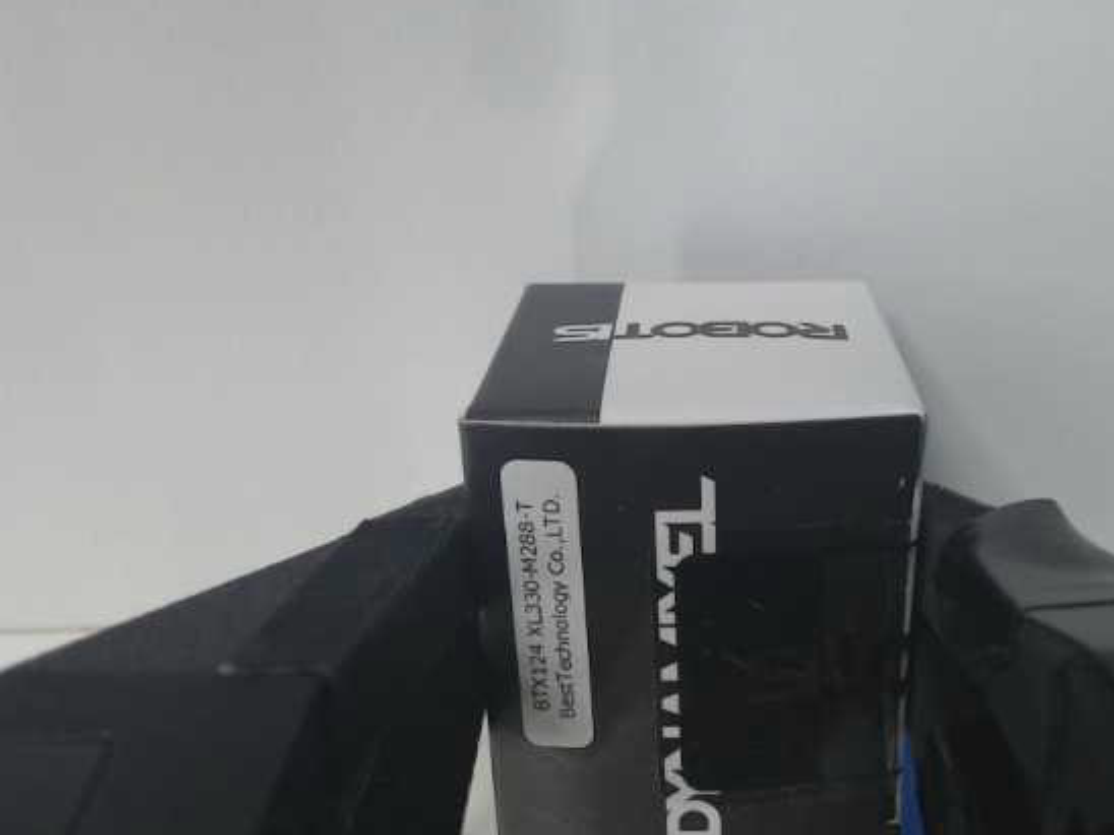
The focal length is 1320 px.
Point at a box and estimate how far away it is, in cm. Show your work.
Position in the image: (694, 454)
Edges: (478, 582), (909, 582)
Size in pixels = 909 - 478 = 431 px
True size ≈ 4.4 cm
Distance = focal length · true size / size in pixels = 1320 · 4.4 / 431 = 13.5 cm
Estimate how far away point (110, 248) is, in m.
0.192
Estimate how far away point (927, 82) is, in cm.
17.4
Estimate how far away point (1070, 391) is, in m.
0.191
